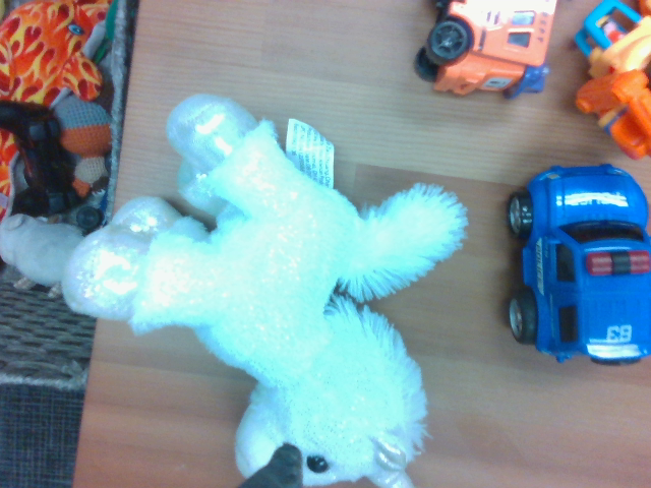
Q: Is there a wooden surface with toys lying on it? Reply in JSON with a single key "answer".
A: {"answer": "yes"}
Q: Not the pixel distance, the real one: how far is the surface at <514, 318> from the stuffed toy at pixel <275, 296> (millimeters)?
A: 137 mm.
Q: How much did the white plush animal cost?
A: Can't tell from the photo.
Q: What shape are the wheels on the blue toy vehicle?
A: The wheels are round.
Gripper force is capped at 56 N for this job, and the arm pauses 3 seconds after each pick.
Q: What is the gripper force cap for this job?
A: 56 N
